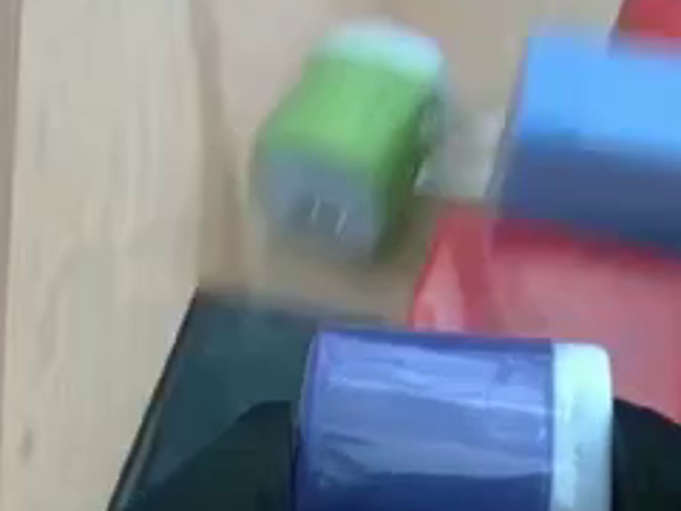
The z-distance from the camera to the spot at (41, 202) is 19.5 cm.
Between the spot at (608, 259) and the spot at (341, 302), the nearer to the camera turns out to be the spot at (608, 259).
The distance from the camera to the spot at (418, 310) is 15.1 cm.
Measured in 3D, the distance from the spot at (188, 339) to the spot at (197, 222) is 4.3 cm.
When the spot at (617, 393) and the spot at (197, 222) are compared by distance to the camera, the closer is the spot at (617, 393).
